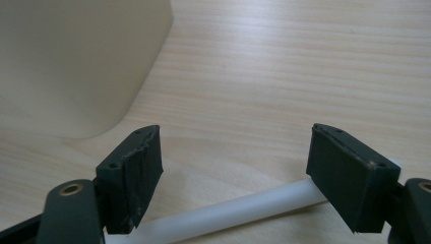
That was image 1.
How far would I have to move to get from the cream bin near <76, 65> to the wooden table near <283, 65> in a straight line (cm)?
A straight line from the cream bin near <76, 65> to the wooden table near <283, 65> would be 12.3 cm long.
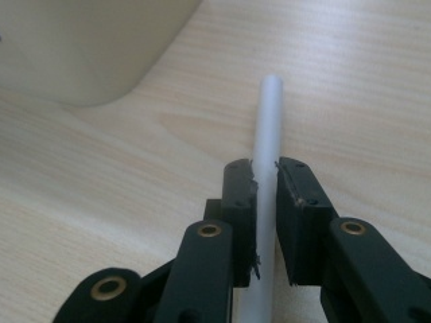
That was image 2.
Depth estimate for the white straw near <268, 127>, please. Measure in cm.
The white straw near <268, 127> appears at a camera distance of 11.7 cm.
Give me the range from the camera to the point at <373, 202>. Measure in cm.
In camera coordinates, the point at <373, 202> has a depth of 11.7 cm.
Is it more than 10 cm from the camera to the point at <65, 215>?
yes
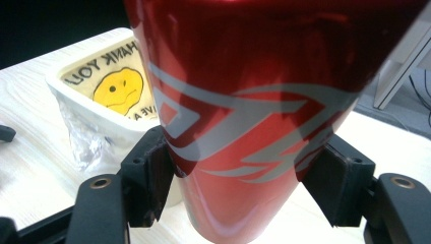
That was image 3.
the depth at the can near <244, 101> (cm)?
The distance between the lens and the can near <244, 101> is 4.6 cm.
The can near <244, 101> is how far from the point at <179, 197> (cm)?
The point at <179, 197> and the can near <244, 101> are 24.8 cm apart.
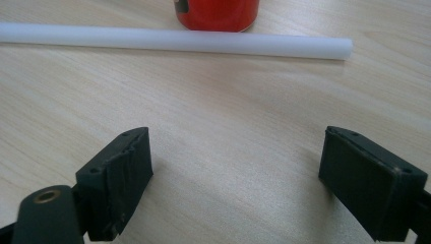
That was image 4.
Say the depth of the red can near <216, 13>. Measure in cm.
The camera is separated from the red can near <216, 13> by 12.9 cm.
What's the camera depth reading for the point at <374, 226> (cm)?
The point at <374, 226> appears at a camera distance of 6.5 cm.
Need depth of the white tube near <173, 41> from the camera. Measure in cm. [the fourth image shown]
The white tube near <173, 41> appears at a camera distance of 14.0 cm.
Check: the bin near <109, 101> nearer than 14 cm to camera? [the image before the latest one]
no
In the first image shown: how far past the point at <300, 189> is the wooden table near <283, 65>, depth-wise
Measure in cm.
The distance from the camera to the wooden table near <283, 65> exceeds that to the point at <300, 189> by 6.1 cm.
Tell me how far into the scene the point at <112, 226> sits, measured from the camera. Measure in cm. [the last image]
The z-distance from the camera to the point at <112, 226> is 6.4 cm.
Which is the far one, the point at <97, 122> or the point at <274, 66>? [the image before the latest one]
Of the two, the point at <97, 122> and the point at <274, 66>, the farther is the point at <97, 122>.
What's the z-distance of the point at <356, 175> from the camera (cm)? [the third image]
Looking through the camera, the point at <356, 175> is about 6.8 cm away.
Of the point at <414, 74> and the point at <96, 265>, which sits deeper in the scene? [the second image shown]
Of the point at <414, 74> and the point at <96, 265>, the one farther from the camera is the point at <414, 74>.
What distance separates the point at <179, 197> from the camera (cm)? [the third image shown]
The camera sees the point at <179, 197> at a depth of 26.9 cm.
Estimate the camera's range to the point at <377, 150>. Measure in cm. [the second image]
The point at <377, 150> is at a depth of 12.9 cm.
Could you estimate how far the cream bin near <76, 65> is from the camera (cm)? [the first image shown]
Measured from the camera, the cream bin near <76, 65> is 9.9 cm away.
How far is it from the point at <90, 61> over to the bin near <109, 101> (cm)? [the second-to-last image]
Taking depth into account, the point at <90, 61> and the bin near <109, 101> are 6.0 cm apart.
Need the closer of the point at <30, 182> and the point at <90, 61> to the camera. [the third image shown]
Comparing the point at <30, 182> with the point at <90, 61>, the nearer to the camera is the point at <90, 61>.
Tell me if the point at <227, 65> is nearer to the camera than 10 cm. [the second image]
no
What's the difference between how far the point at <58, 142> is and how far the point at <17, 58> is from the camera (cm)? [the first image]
Depth-wise, the point at <58, 142> exceeds the point at <17, 58> by 5.1 cm.
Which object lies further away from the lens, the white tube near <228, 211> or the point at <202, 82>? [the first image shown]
Comparing how far the white tube near <228, 211> and the point at <202, 82> are from the camera, the farther is the point at <202, 82>.
